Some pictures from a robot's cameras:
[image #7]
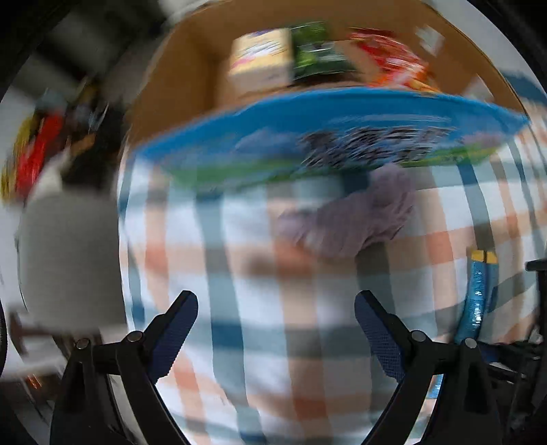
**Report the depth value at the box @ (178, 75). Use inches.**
~6in

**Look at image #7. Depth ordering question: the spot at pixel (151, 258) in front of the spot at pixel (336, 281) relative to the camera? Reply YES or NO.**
NO

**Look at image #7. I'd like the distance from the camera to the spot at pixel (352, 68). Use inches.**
~7in

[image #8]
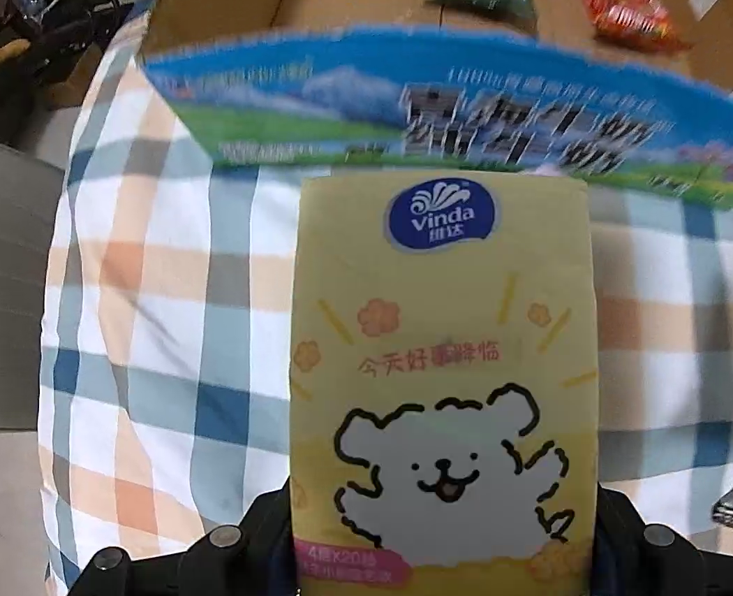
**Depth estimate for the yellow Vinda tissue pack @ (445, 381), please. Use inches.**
~3in

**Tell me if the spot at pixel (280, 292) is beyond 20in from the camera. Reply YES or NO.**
NO

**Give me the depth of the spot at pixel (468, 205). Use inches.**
~3in

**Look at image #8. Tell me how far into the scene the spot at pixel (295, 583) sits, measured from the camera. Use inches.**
~3in

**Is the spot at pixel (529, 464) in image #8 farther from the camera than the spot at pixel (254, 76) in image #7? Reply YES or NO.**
NO

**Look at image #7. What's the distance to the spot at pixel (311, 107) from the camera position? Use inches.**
~3in

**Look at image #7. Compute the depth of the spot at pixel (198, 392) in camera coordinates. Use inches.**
~7in

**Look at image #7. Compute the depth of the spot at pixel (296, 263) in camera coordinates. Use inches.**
~7in

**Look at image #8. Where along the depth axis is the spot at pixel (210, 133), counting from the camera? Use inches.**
~8in

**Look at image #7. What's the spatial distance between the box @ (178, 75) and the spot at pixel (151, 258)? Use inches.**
~8in

